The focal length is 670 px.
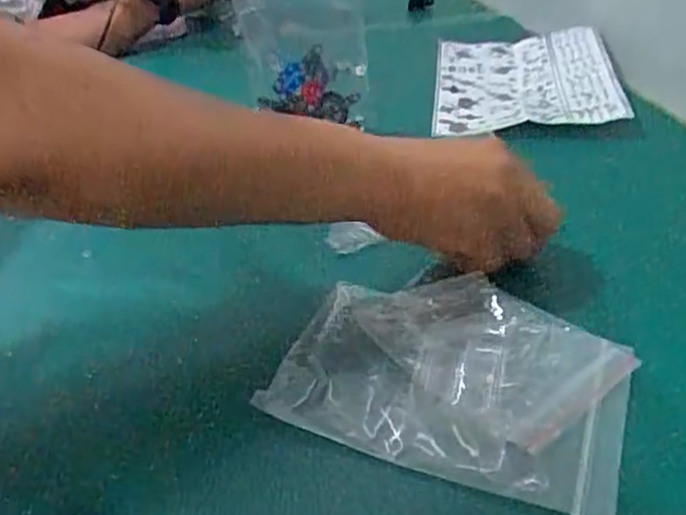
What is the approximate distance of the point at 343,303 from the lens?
1.304ft

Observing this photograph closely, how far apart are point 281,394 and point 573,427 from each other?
0.136m

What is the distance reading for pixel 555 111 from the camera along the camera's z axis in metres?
0.620

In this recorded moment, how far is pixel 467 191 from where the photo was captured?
39.9 centimetres

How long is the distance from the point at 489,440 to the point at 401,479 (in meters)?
0.043

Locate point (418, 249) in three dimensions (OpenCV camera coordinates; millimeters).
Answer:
(47, -4, 419)

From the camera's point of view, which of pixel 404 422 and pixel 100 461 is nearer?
pixel 404 422

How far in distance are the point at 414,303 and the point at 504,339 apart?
0.052 m

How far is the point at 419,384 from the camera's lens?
33.4 centimetres

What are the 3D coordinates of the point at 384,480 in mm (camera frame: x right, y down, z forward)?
(19, 102, 308)

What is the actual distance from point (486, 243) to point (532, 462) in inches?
6.32

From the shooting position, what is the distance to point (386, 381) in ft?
1.119

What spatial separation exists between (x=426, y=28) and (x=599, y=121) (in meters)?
0.462

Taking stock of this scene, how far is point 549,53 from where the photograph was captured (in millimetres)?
733

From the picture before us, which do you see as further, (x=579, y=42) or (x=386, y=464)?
(x=579, y=42)

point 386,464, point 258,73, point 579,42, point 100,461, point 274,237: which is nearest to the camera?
point 386,464

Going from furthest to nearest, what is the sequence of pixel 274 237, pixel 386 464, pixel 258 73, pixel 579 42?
pixel 579 42
pixel 258 73
pixel 274 237
pixel 386 464

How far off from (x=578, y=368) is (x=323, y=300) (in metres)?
0.146

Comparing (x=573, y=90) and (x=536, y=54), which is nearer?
(x=573, y=90)

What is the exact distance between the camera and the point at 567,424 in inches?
12.11

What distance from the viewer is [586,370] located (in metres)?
0.332

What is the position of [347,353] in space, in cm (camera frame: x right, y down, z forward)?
(0.2, 5.1, 35.8)

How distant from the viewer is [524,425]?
309 millimetres
